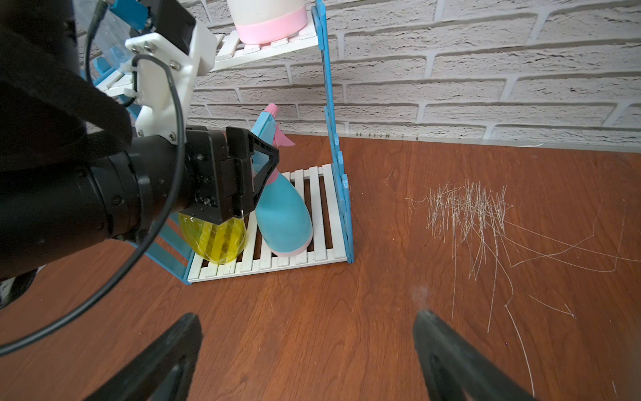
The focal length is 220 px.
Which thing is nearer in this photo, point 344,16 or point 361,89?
point 344,16

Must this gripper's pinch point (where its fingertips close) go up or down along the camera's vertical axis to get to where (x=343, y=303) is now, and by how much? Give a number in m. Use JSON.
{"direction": "down", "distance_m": 0.099}

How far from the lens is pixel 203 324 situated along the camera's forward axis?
0.35 meters

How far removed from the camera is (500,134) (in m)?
0.49

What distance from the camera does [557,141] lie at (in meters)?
0.46

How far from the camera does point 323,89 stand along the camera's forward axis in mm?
555

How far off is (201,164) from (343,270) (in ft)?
0.91

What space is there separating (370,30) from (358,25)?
2.5 centimetres

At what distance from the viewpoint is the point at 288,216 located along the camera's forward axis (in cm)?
32.8

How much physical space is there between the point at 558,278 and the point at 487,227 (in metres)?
0.10

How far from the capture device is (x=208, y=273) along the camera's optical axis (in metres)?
0.39

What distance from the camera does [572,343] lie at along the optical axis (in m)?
0.26

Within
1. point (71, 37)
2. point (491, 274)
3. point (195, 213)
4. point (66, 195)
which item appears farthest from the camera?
point (491, 274)

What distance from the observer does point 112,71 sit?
299 millimetres

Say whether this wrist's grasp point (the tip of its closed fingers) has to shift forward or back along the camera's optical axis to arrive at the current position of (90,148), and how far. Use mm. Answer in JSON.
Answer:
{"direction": "forward", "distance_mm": 23}

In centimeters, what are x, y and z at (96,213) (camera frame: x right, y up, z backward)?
(-11.9, -0.9, -12.5)

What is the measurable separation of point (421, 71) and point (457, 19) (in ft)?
0.29

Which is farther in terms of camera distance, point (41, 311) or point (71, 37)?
point (41, 311)

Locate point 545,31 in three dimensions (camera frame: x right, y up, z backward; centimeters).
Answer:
(38.2, 24.7, -36.2)

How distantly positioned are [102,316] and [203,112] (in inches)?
22.74

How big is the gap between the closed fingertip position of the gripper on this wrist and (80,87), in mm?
136

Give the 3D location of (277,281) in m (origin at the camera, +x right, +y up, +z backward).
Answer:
(-0.053, -0.134, -0.380)

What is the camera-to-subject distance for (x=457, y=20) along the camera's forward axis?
15.27 inches

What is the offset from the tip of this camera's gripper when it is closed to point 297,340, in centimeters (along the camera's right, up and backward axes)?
(-1.6, -13.9, -22.4)

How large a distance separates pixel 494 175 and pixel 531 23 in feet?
0.77

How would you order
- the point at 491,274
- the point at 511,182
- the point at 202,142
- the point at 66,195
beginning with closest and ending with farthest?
the point at 66,195, the point at 202,142, the point at 491,274, the point at 511,182

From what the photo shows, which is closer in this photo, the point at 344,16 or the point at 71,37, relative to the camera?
the point at 71,37
